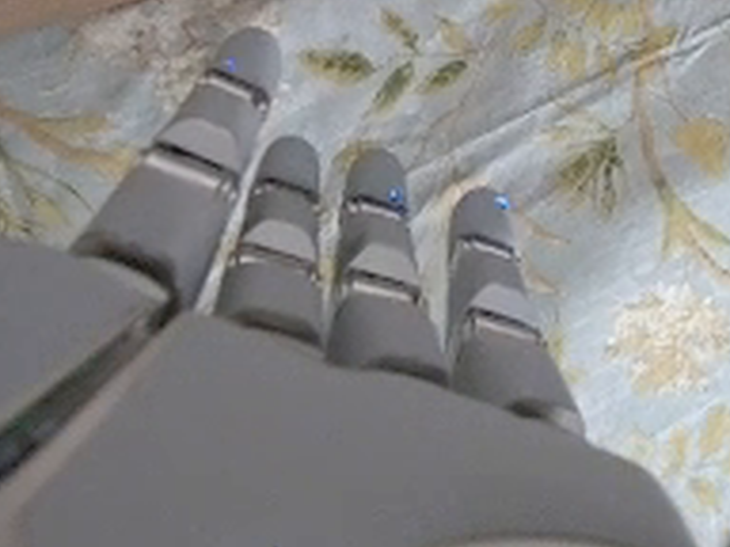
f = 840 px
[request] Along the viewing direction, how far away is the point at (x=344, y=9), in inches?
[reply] 22.3 inches
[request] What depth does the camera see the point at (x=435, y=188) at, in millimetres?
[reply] 558 millimetres
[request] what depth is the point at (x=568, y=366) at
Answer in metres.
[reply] 0.542 metres
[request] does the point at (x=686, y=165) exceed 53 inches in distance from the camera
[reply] no
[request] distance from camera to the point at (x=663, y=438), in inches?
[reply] 22.1 inches
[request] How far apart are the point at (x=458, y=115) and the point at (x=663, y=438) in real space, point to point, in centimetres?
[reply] 24.5 centimetres
